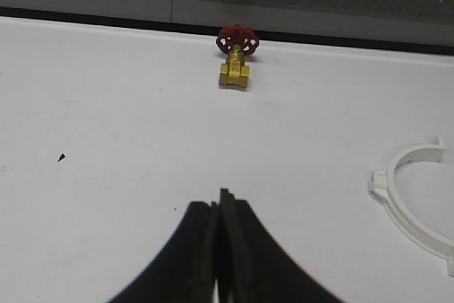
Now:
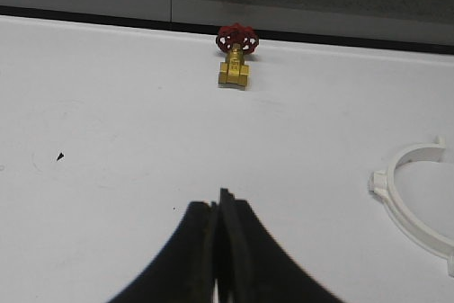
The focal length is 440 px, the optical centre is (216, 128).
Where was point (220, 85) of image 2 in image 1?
[221, 86]
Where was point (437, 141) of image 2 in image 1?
[437, 142]
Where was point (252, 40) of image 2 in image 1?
[252, 41]
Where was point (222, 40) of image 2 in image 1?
[222, 41]
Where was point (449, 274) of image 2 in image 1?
[449, 274]
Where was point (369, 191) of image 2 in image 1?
[369, 192]
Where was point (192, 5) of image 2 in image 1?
[193, 6]
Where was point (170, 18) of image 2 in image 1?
[170, 19]
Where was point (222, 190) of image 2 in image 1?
[222, 190]
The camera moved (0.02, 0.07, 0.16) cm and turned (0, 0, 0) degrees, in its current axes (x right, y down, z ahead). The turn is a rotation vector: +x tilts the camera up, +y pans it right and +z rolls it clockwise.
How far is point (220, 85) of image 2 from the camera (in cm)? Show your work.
Same point in image 1: (221, 86)
Lens distortion: small
With the camera's turn undone = (221, 86) rotated by (0, 0, 0) degrees = (221, 86)
Shift in x = 221 - 220 = 1 px, too small to triangulate
Depth ≈ 51.4 cm
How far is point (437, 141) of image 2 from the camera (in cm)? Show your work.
Same point in image 1: (437, 142)
Lens distortion: small
With the camera's turn undone = (437, 142) rotated by (0, 0, 0) degrees = (437, 142)
Shift in y = 142 - 141 = 1 px, too small to triangulate
Depth ≈ 45.6 cm
